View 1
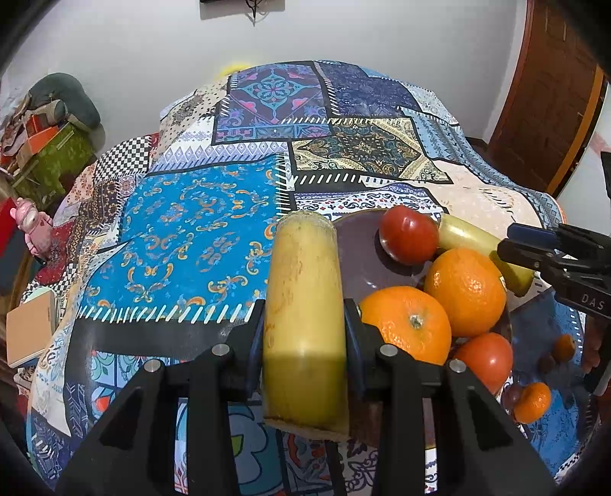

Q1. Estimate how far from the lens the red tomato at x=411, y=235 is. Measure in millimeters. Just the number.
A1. 156

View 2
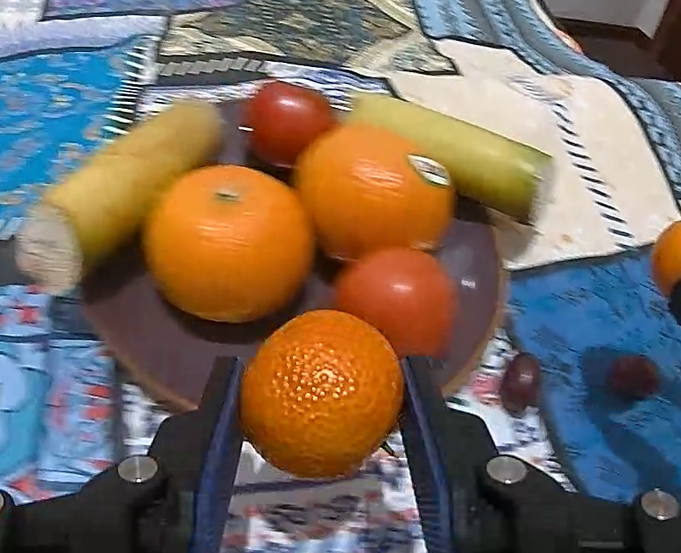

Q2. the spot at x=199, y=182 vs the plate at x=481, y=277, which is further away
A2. plate at x=481, y=277

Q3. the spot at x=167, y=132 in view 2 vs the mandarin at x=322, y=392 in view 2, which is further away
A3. spot at x=167, y=132 in view 2

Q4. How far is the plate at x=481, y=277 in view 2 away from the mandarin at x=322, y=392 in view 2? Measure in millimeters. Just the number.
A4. 151

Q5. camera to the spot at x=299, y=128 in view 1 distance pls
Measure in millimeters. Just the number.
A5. 361

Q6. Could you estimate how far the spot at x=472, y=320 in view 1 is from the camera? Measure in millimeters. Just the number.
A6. 114

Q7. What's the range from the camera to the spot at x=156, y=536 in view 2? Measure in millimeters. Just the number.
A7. 66

